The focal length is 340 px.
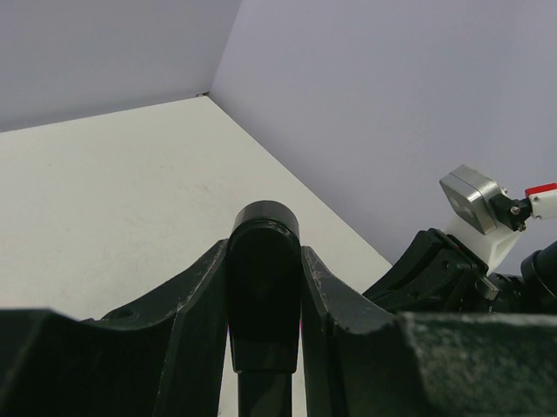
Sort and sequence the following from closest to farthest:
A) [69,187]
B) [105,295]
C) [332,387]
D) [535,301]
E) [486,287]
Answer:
[332,387] → [486,287] → [535,301] → [105,295] → [69,187]

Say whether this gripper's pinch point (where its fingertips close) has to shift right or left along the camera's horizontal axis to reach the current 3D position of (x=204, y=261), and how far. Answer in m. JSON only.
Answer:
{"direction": "left", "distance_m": 0.020}

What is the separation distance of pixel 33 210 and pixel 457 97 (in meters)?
0.714

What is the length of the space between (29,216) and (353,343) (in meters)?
0.561

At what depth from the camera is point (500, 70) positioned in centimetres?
56.1

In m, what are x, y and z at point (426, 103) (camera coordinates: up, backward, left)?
(0.205, -0.640, -0.283)

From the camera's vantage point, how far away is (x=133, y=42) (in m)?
0.625

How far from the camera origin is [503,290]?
279 millimetres

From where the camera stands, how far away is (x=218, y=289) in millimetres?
115

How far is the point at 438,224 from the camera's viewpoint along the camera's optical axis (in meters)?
0.715

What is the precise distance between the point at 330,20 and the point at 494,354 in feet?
2.510

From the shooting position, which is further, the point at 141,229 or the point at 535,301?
the point at 141,229

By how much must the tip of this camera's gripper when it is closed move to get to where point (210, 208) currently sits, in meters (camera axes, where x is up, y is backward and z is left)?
(0.023, -0.487, 0.118)

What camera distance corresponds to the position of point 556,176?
57.4 cm

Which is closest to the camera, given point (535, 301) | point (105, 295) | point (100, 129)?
point (535, 301)

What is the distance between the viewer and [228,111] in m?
0.908

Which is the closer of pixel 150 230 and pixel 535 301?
pixel 535 301

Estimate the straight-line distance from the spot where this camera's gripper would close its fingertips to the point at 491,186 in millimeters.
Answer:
179

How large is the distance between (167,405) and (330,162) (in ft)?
2.492

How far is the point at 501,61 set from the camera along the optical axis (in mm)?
555

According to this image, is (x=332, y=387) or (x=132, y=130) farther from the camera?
(x=132, y=130)

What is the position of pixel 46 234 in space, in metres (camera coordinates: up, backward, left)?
(-0.032, -0.472, 0.321)

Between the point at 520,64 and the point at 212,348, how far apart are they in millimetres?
663

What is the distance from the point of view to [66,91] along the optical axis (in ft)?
1.950

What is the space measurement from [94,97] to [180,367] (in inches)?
27.90

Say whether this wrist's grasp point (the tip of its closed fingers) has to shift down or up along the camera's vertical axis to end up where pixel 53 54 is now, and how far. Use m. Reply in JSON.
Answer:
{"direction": "up", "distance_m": 0.265}

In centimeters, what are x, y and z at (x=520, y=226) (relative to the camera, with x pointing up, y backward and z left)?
(-1.0, -23.3, -16.8)
